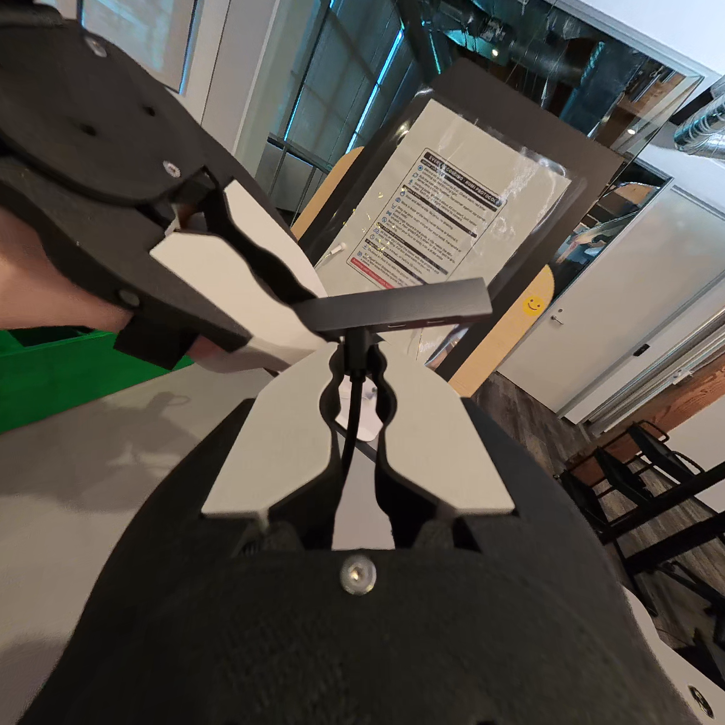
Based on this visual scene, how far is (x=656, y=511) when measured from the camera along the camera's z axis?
1.443 m

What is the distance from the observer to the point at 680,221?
2880 mm

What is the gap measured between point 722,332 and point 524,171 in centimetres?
472.0

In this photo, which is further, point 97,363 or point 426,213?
point 426,213

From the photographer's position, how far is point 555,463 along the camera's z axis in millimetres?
2613

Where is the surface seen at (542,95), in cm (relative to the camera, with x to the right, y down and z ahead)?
(213.9, -316.5, 360.9)

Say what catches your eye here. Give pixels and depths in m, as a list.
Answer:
- printed sheet (451, 219): 0.392 m
- green bin (59, 369): 0.242 m
- hub (396, 306): 0.142 m

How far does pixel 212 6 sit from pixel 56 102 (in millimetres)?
3614

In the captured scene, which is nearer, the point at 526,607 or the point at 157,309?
the point at 526,607

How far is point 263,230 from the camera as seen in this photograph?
0.460ft

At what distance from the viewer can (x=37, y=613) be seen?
193 mm

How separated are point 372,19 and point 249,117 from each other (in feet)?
7.786

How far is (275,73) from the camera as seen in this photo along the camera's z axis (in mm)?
2736

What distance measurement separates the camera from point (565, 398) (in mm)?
3734

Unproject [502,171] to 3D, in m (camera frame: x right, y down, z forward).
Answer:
(0.173, -0.236, 0.376)

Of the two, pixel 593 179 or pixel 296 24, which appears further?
pixel 296 24

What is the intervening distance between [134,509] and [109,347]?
0.463 feet

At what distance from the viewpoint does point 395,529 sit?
1.223 ft
